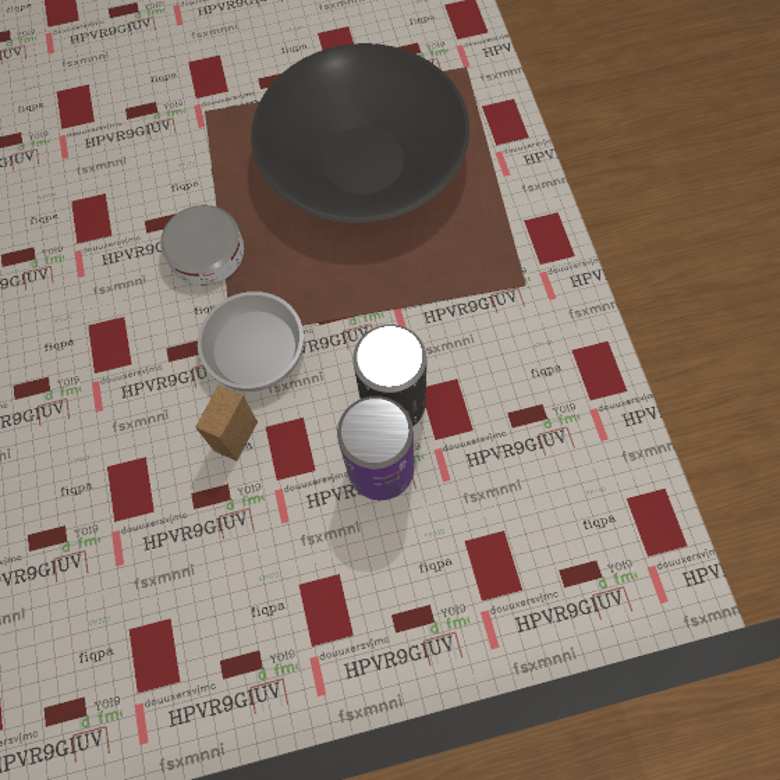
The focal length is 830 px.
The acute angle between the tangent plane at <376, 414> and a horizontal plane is 0°.
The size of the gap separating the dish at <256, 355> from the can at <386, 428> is 0.099 m.
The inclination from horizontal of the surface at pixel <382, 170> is 0°.
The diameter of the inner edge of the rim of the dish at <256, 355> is 0.101 m.
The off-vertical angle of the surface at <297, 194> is 47°.
